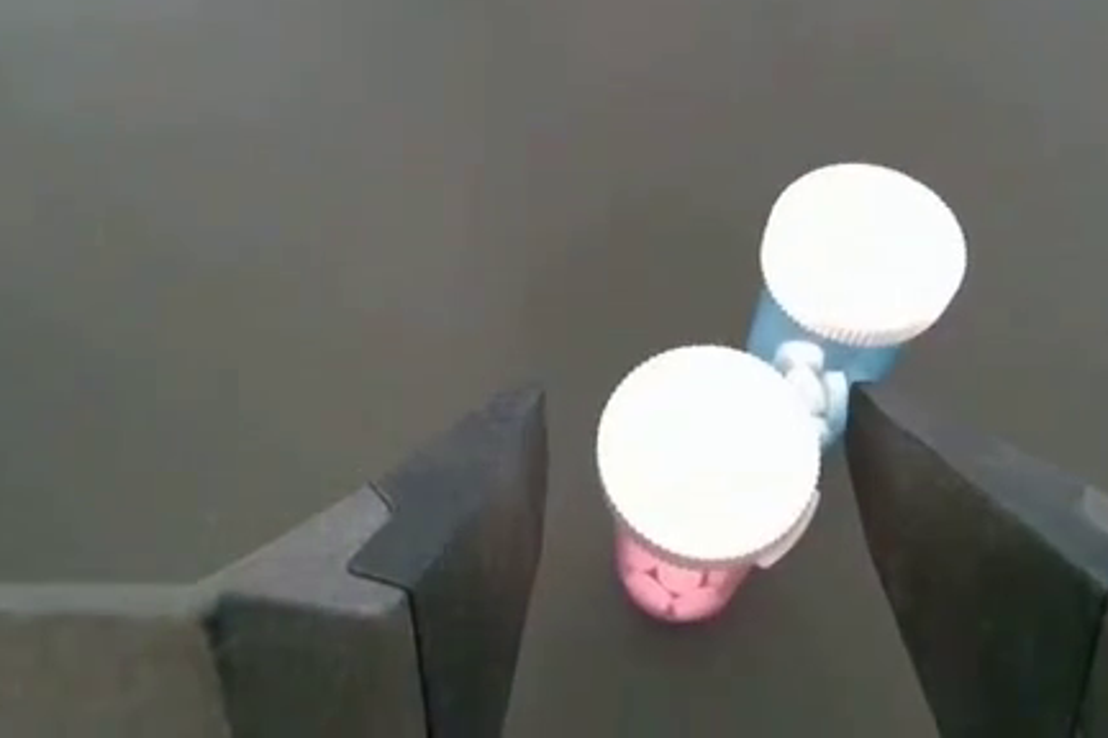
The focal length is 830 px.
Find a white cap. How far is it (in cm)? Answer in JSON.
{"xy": [860, 237], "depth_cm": 11.3}
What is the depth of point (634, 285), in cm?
18.6
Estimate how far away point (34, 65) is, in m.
0.22
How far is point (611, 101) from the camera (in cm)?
21.3
